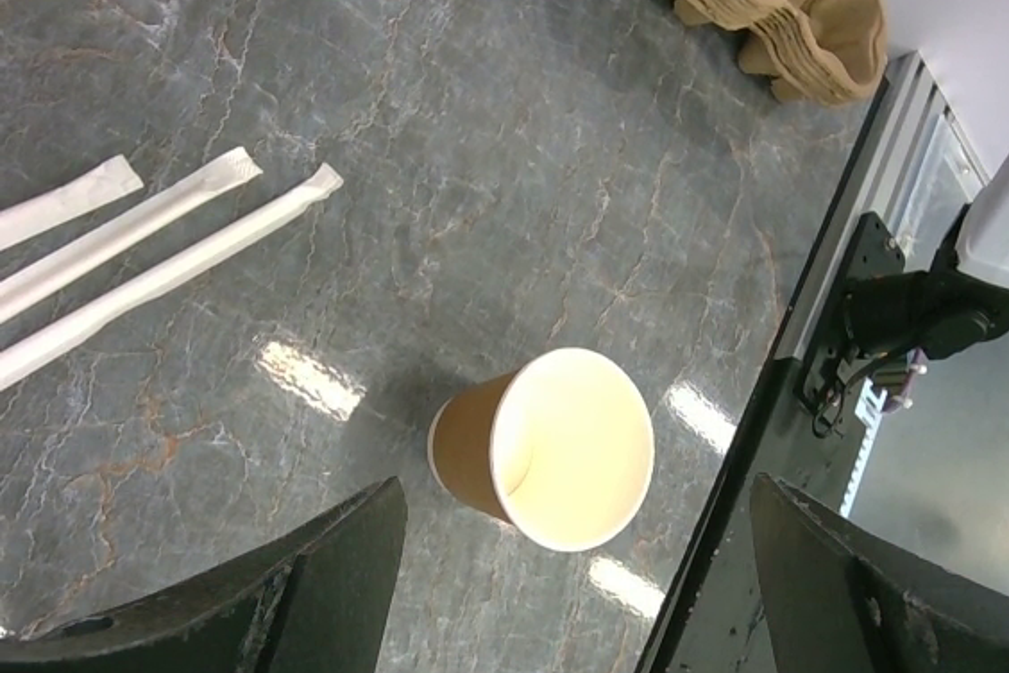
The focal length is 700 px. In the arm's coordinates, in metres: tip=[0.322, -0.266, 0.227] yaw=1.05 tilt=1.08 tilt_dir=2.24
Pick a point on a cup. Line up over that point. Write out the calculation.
Cup: pixel (546, 446)
Going straight down, the gripper lands at: (311, 477)
Offset right in the image: about 0.121 m
Offset up in the image: about 0.015 m
Image right, in the arm's axes = (cos(yaw), sin(yaw)) = (cos(1.05), sin(1.05)) = (0.498, 0.867)
Image up, in the arm's axes = (-sin(yaw), cos(yaw)) = (-0.867, 0.498)
Move = offset right * image right + offset up * image up = 0.121 * (0.498, 0.867) + 0.015 * (-0.867, 0.498) = (0.047, 0.112) m
New position = tip + move = (0.322, -0.266) + (0.047, 0.112) = (0.369, -0.154) m
Length of the move = sqrt(0.047^2 + 0.112^2) = 0.121 m
Lined up already (within 0.02 m)? 0.121 >= 0.02, so no
